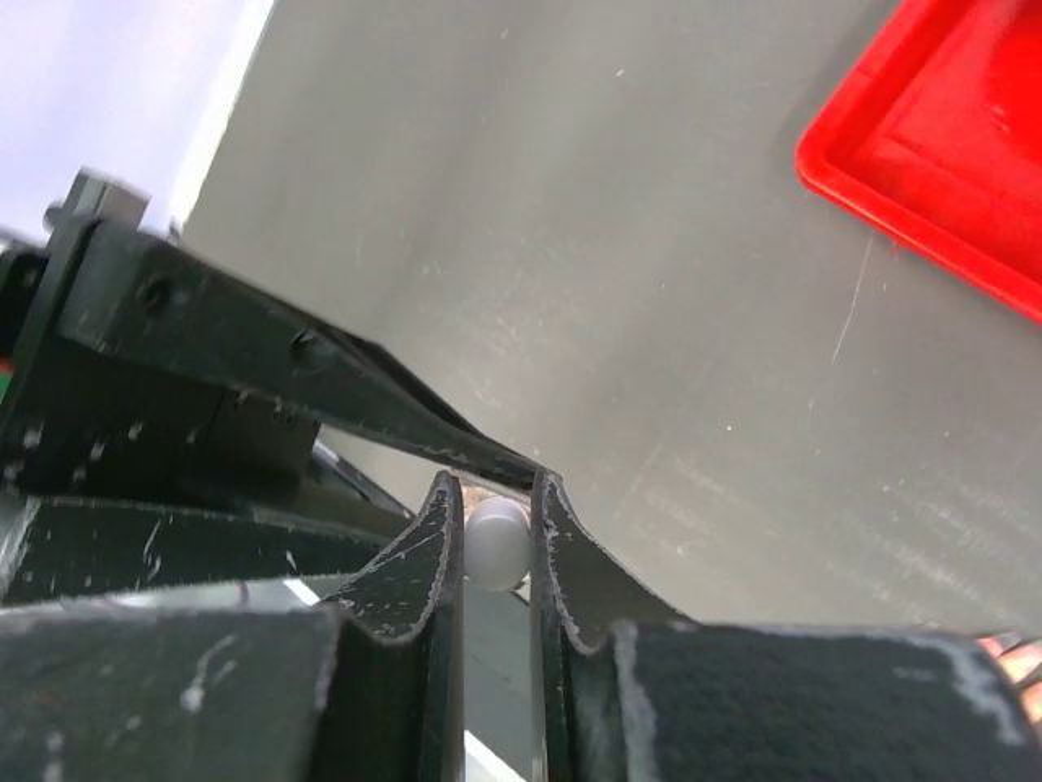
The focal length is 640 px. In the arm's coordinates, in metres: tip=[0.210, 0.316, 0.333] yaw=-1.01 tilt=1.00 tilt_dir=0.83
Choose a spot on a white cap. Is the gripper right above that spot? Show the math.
White cap: pixel (500, 543)
Going straight down, the gripper lands at: (686, 455)
Gap right in the picture ≈ 0.005 m, after correcting for the viewing angle (in raw pixels, the point is left of the landing spot)
Gap up in the picture ≈ -0.013 m
Picture right, in the arm's axes = (cos(yaw), sin(yaw)) = (cos(-1.01), sin(-1.01)) = (0.532, -0.847)
Picture up, in the arm's axes = (-sin(yaw), cos(yaw)) = (0.847, 0.532)
Move = gap right × picture right + gap up × picture up = 0.005 × (0.532, -0.847) + (-0.013) × (0.847, 0.532) = (-0.008, -0.011) m
New position = tip + move = (0.210, 0.316) + (-0.008, -0.011) = (0.202, 0.305) m
Distance to move = √((-0.008)² + (-0.011)²) = 0.014 m
Lined up (within 0.02 m)? 0.014 < 0.02, so yes
